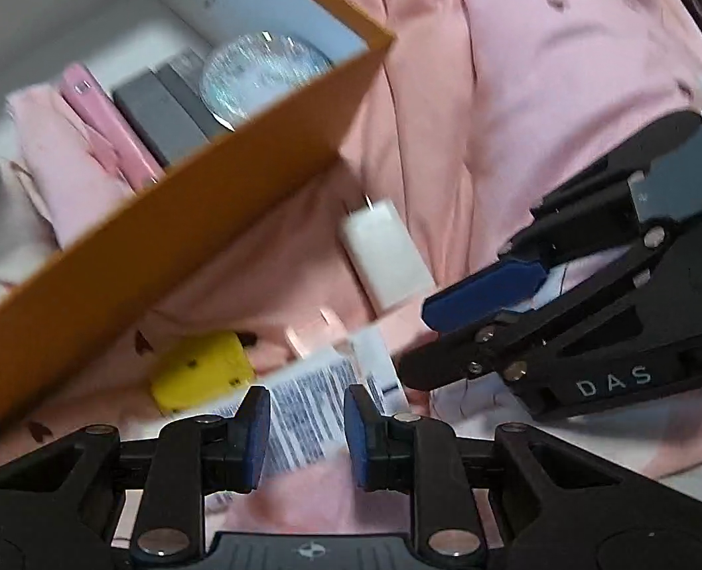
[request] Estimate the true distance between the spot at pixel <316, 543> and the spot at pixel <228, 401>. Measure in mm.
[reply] ~160 mm
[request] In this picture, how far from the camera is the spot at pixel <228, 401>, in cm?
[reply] ~21.0 cm
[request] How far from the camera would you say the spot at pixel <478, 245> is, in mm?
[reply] ~252 mm
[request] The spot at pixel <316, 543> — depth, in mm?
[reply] ~60 mm
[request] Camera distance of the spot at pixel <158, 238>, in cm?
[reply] ~18.9 cm
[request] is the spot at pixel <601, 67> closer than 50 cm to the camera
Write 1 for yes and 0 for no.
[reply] 1
